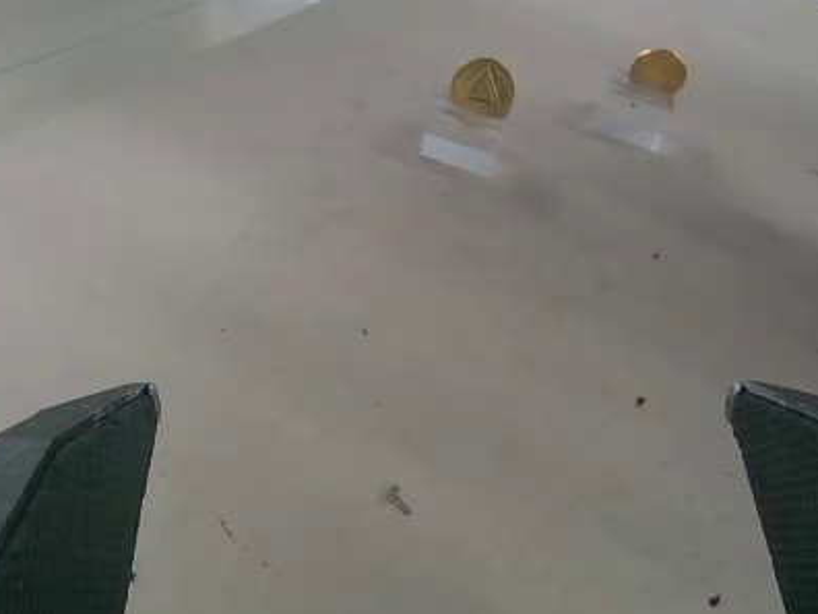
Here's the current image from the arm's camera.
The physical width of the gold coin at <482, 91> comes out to 0.021 m.
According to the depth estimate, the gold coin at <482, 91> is 0.278 m from the camera.
